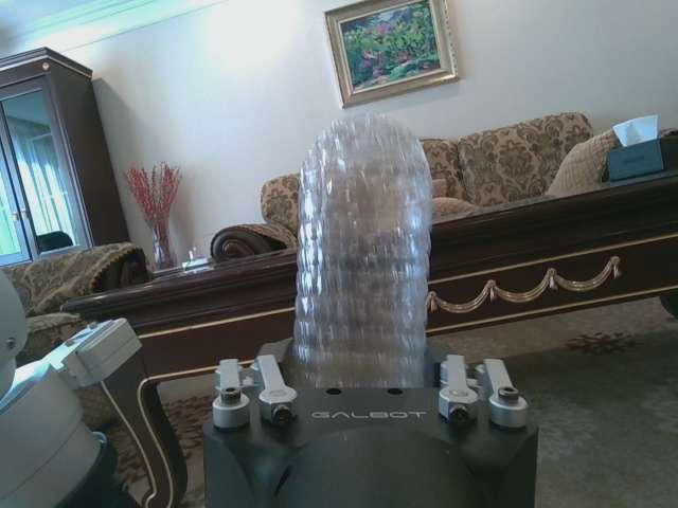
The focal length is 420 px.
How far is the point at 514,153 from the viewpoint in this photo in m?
2.47

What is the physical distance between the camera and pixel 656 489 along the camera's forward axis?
0.70 meters

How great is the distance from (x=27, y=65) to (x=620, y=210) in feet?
11.30

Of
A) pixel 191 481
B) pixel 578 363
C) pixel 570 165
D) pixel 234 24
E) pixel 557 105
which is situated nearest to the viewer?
pixel 191 481

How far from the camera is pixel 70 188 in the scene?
2782mm

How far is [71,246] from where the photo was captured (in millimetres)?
2878

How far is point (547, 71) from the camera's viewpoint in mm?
2715

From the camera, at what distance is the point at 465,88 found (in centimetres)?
279.8

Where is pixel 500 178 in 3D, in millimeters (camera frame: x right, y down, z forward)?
(996, -471, 2471)

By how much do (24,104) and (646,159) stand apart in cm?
348.1

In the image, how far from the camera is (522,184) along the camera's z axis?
244.2cm

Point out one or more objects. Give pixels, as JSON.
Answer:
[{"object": "bottle", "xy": [366, 245]}]

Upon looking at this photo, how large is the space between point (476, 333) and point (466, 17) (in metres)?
2.21

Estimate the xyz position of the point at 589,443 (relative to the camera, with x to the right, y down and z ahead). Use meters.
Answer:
(0.532, 0.390, 0.854)

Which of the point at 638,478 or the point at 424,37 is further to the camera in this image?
the point at 424,37

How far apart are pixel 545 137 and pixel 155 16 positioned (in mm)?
2850

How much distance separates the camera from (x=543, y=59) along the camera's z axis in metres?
2.71

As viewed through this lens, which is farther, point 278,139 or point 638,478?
point 278,139
